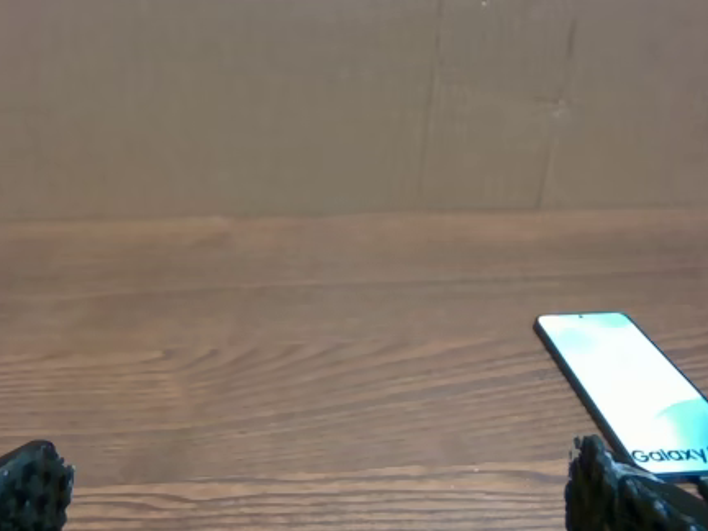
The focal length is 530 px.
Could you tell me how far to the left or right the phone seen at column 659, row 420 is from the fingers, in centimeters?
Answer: right by 20.7 centimeters
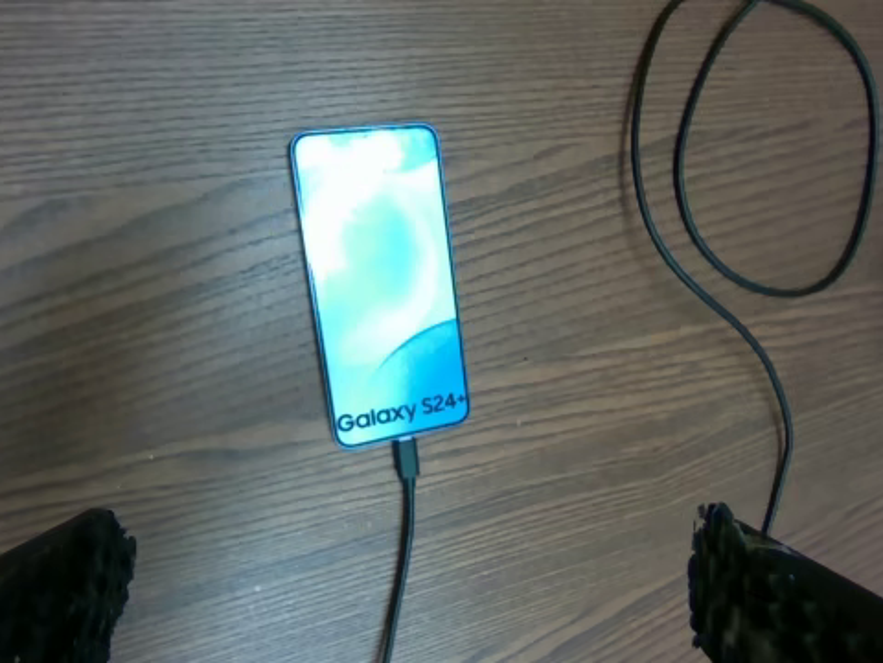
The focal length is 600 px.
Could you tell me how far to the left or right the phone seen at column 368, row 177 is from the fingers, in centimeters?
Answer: left by 2.4 centimeters
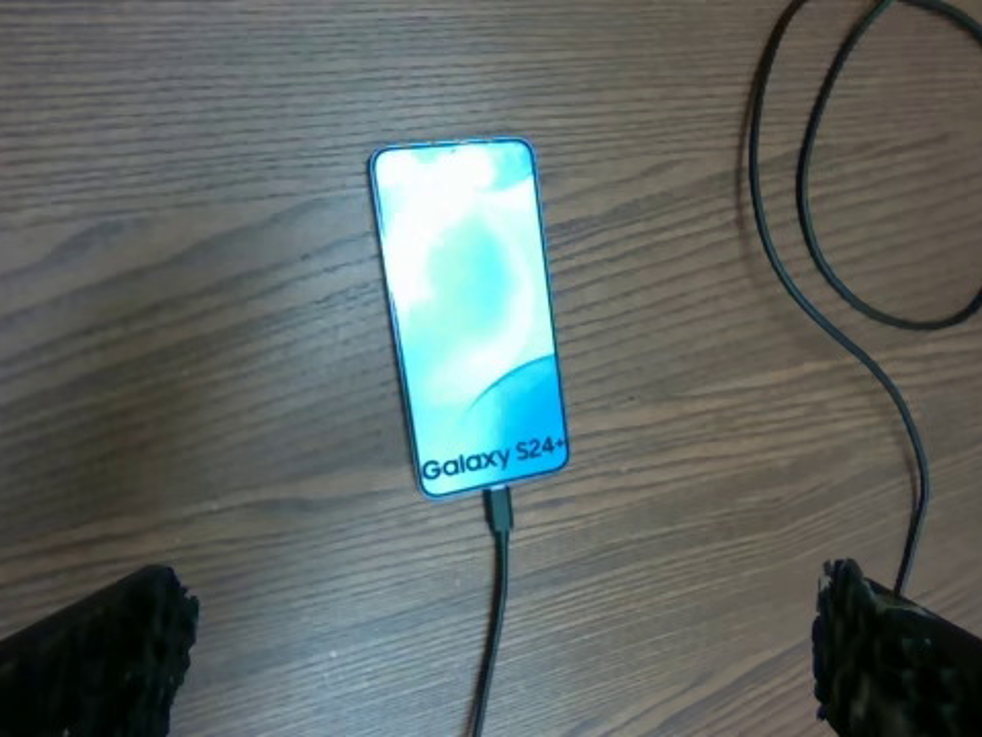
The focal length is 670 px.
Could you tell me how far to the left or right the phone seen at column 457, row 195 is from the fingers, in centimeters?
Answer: left by 2.4 centimeters
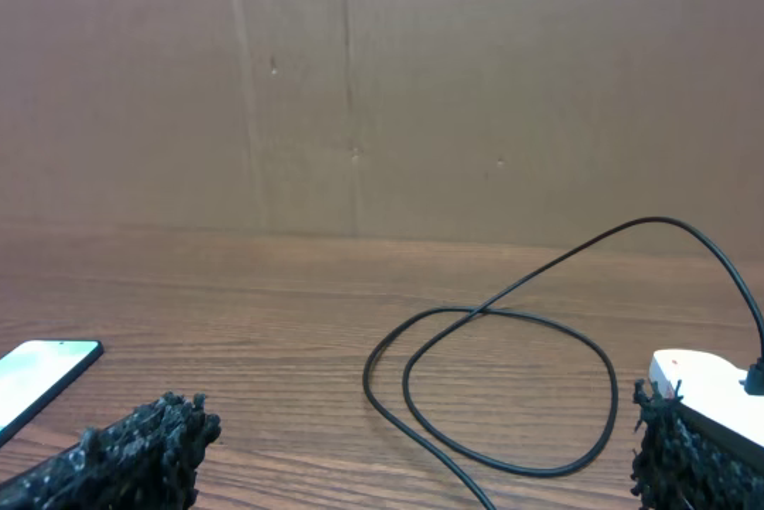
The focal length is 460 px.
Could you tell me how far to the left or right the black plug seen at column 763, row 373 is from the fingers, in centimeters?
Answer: right by 20.2 centimeters
